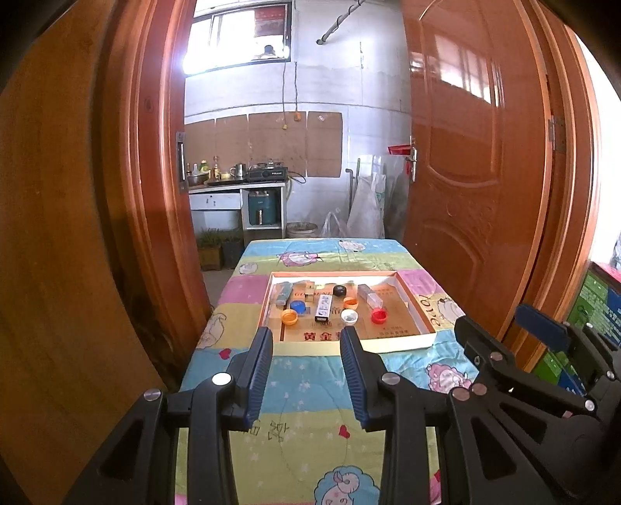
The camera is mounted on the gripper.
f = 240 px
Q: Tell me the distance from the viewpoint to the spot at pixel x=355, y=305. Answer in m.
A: 0.457 meters
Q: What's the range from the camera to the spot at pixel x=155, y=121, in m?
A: 0.224 meters
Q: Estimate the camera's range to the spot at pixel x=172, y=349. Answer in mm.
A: 301 millimeters
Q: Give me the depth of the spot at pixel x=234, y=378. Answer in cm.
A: 7.7 centimeters
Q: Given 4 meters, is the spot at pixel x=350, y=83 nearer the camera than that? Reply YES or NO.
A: YES
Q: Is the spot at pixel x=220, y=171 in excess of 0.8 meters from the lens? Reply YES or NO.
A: YES
